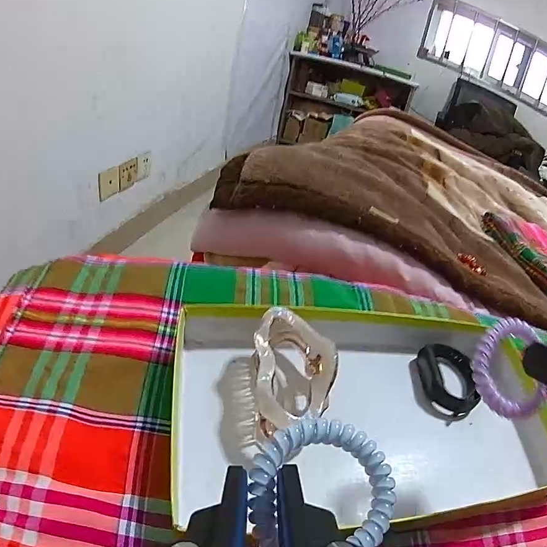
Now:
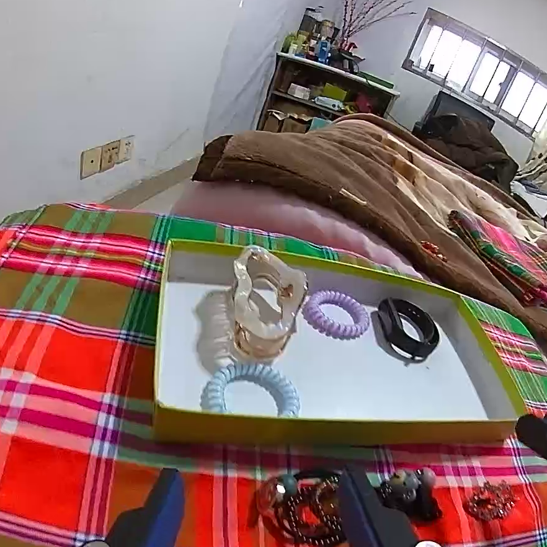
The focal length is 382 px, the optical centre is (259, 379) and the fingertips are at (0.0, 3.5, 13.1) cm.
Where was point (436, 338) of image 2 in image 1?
[479, 388]
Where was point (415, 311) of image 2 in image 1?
[456, 355]
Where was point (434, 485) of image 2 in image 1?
out of view
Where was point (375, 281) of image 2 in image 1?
[412, 328]
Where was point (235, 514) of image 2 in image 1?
out of view
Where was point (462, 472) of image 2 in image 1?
[503, 542]
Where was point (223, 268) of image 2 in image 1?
[245, 331]
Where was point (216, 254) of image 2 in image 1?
[235, 316]
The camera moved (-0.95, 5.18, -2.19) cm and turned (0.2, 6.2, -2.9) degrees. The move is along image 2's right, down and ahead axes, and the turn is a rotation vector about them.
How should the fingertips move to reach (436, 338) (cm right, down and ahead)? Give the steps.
In image 1: (479, 388)
Lens distortion: too large to triangulate
Estimated depth ≈ 29.9 cm
Right of the camera ≈ 15.0 cm
Down from the camera ≈ -3.4 cm
Offset = (right, down, depth) - fingertips = (15.0, -3.4, 29.9) - (0.0, 3.5, 13.1) = (15.0, -6.9, 16.8) cm
Between the fingers? no
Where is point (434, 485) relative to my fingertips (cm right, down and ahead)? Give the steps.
In image 1: out of view, so can't triangulate
Estimated depth ≈ 21.1 cm
Right of the camera ≈ 10.8 cm
Down from the camera ≈ 6.5 cm
Offset = (right, down, depth) - fingertips = (10.8, 6.5, 21.1) - (0.0, 3.5, 13.1) = (10.8, 3.0, 8.0) cm
Between the fingers? no
